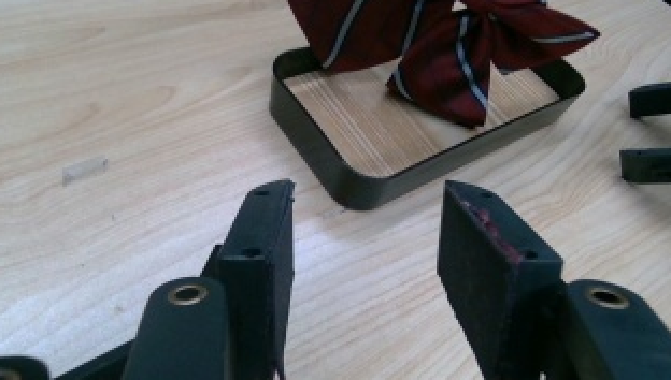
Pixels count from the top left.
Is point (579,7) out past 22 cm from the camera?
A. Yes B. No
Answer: A. Yes
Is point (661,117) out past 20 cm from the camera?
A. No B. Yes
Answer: B. Yes
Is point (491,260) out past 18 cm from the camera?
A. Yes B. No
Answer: B. No
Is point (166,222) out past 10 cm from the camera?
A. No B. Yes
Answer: B. Yes
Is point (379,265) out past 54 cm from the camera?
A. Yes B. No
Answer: B. No
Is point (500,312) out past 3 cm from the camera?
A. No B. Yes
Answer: B. Yes
